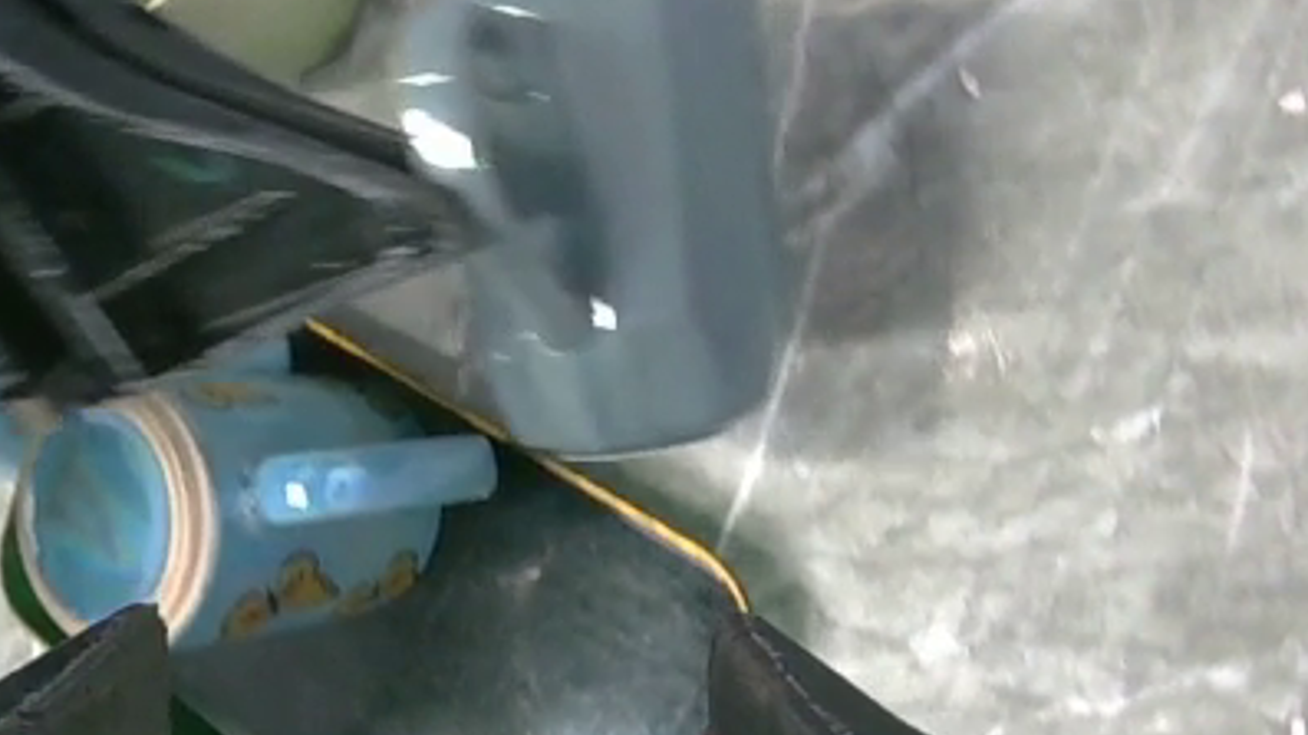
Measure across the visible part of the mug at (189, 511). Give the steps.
Actual span ≈ 14.8 cm
Opposite edges: (13, 545), (492, 455)
Span in pixels = √((492 - 13)² + (545 - 455)²) = 487 px
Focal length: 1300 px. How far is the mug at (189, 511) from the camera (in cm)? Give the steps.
Distance from the camera = focal length · actual span / span in pixels = 1300 · 14.8 / 487 = 39.5 cm
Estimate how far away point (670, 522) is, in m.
0.404
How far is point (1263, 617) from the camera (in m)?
0.317
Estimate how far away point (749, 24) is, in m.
0.285
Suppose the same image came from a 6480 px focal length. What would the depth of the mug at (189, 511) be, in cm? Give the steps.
Distance from the camera = focal length · actual span / span in pixels = 6480 · 14.8 / 487 = 196.9 cm
